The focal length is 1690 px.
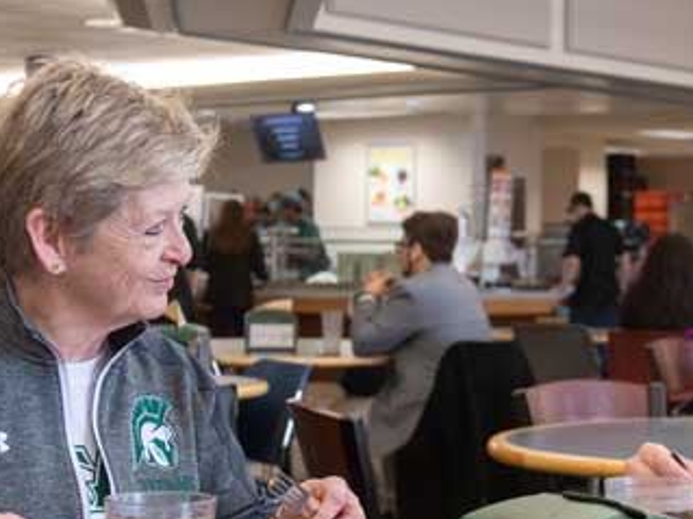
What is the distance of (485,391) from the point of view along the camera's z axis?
5.48 m

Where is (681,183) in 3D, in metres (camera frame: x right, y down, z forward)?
(4.57, -1.05, 22.89)

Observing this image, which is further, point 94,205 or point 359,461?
point 359,461

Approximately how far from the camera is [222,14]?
7.01m

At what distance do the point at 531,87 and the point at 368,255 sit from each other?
1.72 meters

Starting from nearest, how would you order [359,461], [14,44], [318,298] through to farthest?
1. [359,461]
2. [318,298]
3. [14,44]

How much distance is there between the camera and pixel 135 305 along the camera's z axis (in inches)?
73.5

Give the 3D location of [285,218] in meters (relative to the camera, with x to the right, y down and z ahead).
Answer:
(-0.44, -0.31, 12.67)

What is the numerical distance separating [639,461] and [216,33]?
18.8ft

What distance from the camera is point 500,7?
26.7 ft

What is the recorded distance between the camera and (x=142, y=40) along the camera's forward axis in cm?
1327

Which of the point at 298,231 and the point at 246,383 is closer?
the point at 246,383

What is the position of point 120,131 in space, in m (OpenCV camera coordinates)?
(-0.24, -0.14, 1.85)

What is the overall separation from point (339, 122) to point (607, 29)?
7.83 m

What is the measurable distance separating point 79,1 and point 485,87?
309 centimetres

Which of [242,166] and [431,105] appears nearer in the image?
[431,105]

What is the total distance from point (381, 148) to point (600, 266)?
20.5 ft

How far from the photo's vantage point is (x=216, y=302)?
1066 centimetres

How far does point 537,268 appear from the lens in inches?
495

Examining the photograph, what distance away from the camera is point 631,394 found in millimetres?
4472

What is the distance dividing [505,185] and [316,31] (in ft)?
22.9

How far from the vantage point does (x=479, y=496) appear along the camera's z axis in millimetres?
5435

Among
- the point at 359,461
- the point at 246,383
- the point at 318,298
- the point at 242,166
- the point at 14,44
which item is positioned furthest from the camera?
the point at 242,166
